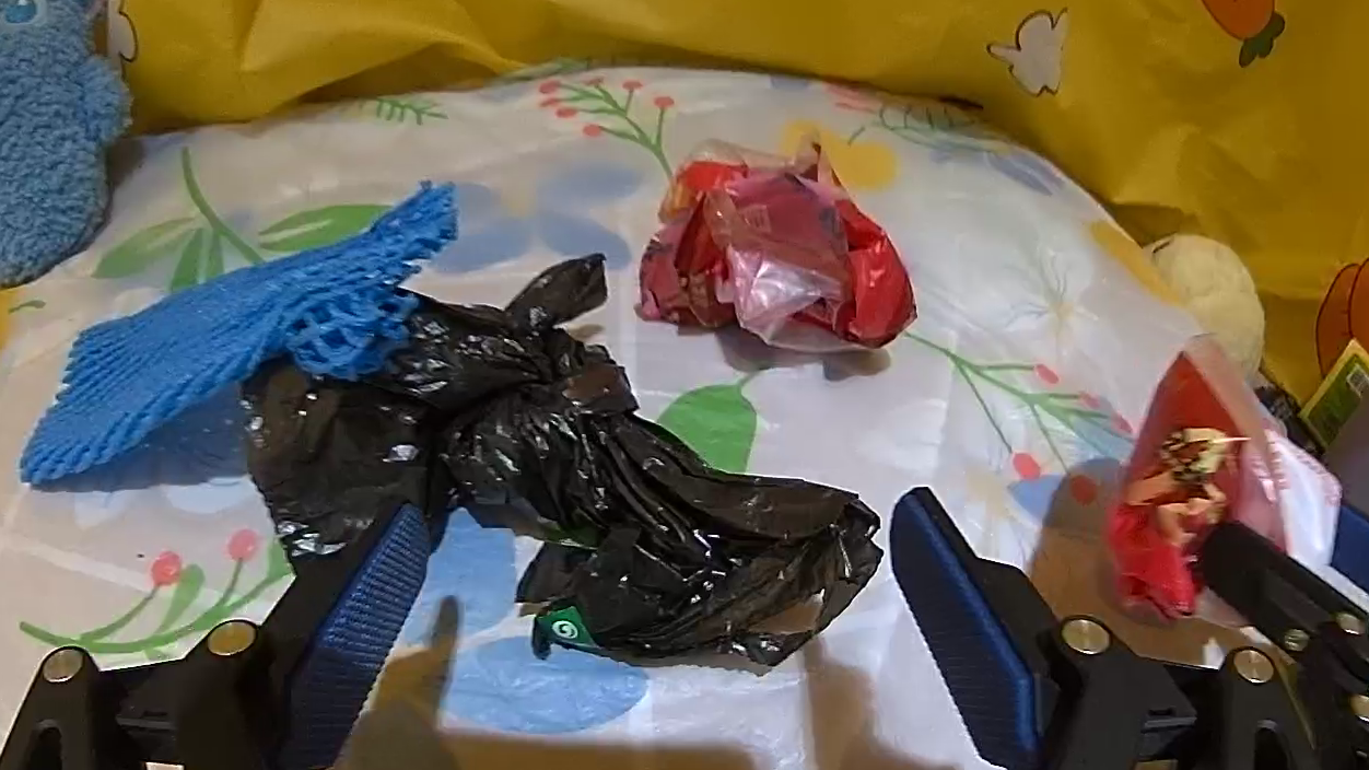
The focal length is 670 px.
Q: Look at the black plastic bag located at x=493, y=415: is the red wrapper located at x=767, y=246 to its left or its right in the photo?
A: right
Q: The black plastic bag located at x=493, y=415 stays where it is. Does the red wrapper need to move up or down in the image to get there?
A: down
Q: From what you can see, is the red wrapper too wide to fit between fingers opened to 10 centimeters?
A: no
